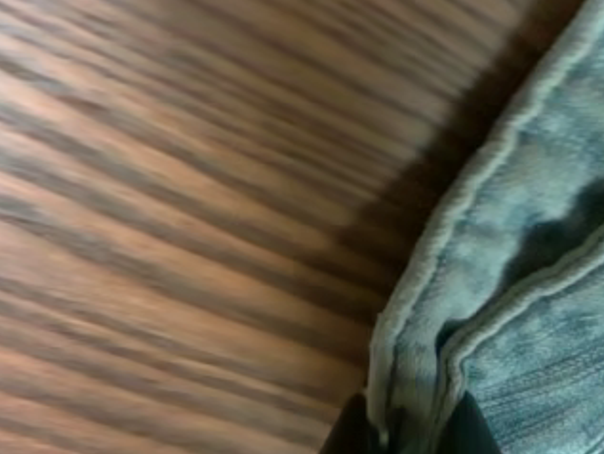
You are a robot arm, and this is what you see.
Tell me if the point at column 460, row 157 is nearer to the camera than 20 cm.
Yep

depth from camera for the point at column 321, row 119
7.3 cm

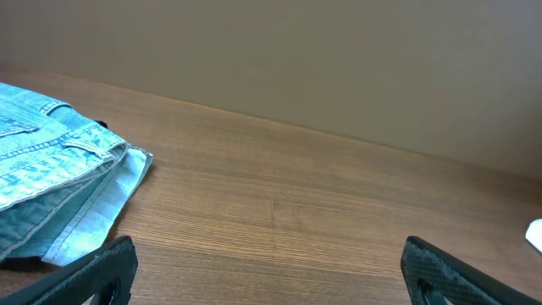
Tell me if the point at column 135, row 152 is nearer to the camera than 70 cm.
Yep

depth from camera for the point at column 178, row 105
56.5 cm

